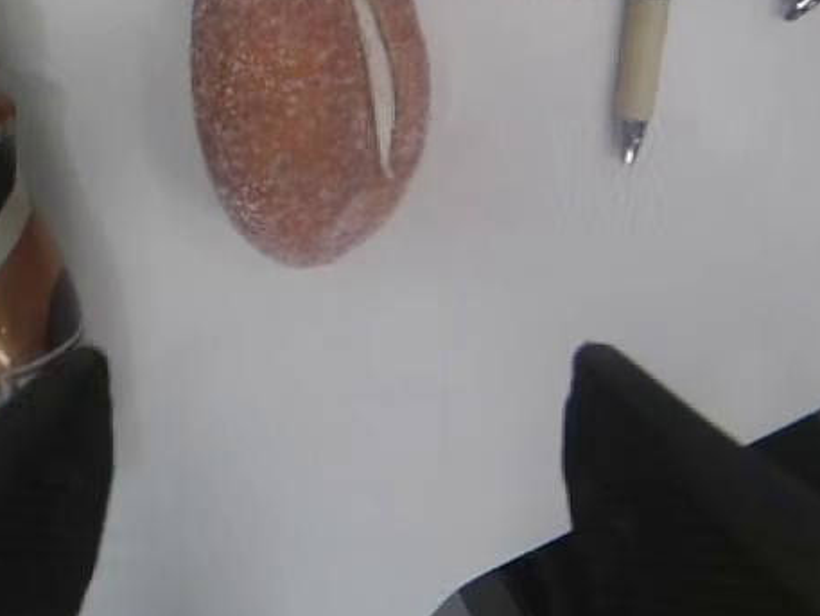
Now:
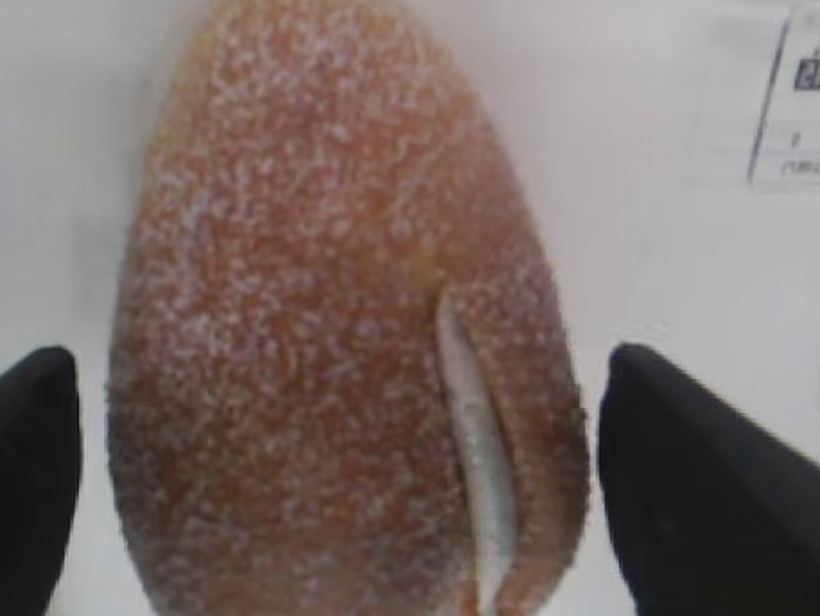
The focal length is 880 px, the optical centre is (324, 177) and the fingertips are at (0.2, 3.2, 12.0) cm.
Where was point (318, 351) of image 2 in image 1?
out of view
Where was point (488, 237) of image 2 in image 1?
out of view
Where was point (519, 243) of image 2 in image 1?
out of view
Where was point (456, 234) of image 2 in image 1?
out of view
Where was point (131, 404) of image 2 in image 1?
[206, 20]
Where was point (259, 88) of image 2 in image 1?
out of view
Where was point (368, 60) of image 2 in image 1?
out of view
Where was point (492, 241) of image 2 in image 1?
out of view
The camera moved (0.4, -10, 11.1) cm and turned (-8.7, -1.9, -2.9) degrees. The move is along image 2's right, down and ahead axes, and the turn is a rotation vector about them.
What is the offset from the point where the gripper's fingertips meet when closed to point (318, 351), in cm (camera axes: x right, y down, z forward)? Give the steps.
Same point in image 1: out of view, so can't triangulate
Estimated depth: about 9.6 cm
Right of the camera = (x - centre x) * depth / focal length = (318 - 324) * 9.6 / 880 = -0.1 cm
Down from the camera = (y - centre y) * depth / focal length = (351 - 177) * 9.6 / 880 = 1.9 cm
From the fingertips = (right, down, depth) - fingertips = (-0.1, 1.9, 9.6) - (0.2, 3.2, 12.0) = (-0.3, -1.3, -2.4) cm
Between the fingers? no
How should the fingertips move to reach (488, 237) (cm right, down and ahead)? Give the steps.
Same point in image 1: out of view, so can't triangulate
Estimated depth: about 10.2 cm
Right of the camera = (x - centre x) * depth / focal length = (488 - 324) * 10.2 / 880 = 1.9 cm
Down from the camera = (y - centre y) * depth / focal length = (237 - 177) * 10.2 / 880 = 0.7 cm
From the fingertips = (right, down, depth) - fingertips = (1.9, 0.7, 10.2) - (0.2, 3.2, 12.0) = (1.7, -2.5, -1.8) cm
Between the fingers? no
